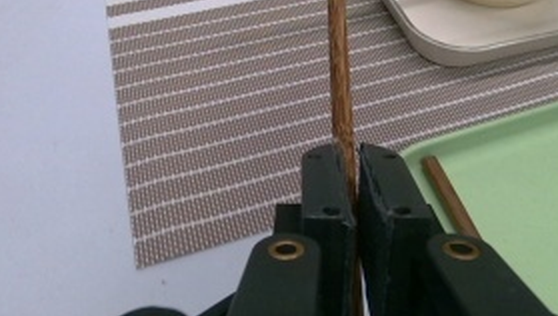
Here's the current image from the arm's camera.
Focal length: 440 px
**quick check: pixel (285,31) or pixel (443,185) closer to cam?**
Pixel (443,185).

**Pixel (407,143) or pixel (119,299): which one is nearer the camera?**
Pixel (119,299).

**Which is further into the scene, pixel (371,83) or pixel (387,261)?**
Pixel (371,83).

